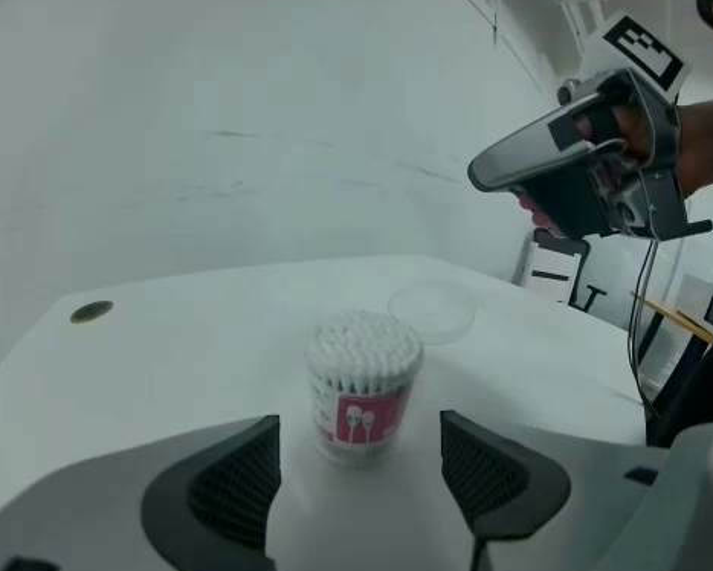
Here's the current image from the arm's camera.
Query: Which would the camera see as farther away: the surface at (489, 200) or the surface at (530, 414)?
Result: surface at (489, 200)
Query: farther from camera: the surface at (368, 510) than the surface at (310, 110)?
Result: No.
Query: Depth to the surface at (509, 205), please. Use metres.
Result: 1.376
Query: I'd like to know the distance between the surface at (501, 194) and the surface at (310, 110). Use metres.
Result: 1.261
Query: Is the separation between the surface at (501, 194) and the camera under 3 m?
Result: Yes.
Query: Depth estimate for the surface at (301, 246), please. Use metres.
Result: 0.711
